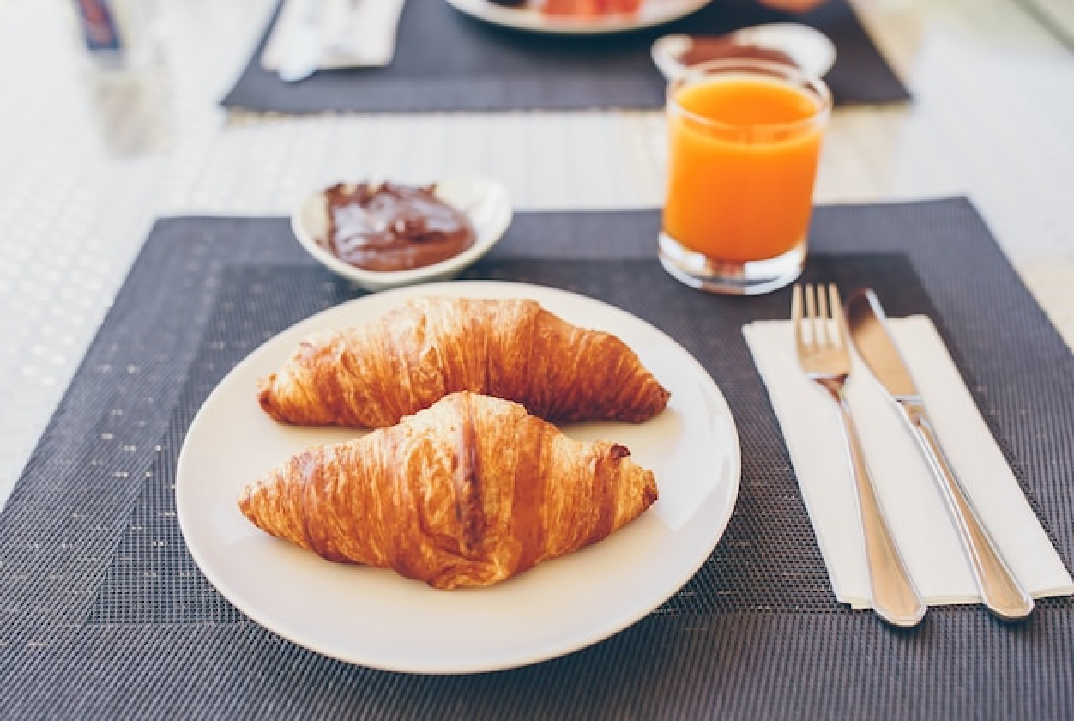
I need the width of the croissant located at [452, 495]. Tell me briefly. It measures about 6.9 centimetres.
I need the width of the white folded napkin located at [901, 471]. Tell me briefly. It measures about 8.8 centimetres.
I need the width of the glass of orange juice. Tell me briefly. It measures about 7.1 centimetres.
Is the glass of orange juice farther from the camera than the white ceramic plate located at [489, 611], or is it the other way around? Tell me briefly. The glass of orange juice, it's more distant.
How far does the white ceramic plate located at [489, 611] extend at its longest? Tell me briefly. Around 20.2 centimetres, longest side.
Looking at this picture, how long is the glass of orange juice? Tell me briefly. Around 11.4 centimetres long.
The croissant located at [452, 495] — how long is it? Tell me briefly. It measures roughly 15.2 centimetres.
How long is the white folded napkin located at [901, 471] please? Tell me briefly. Looks like 17.0 centimetres.
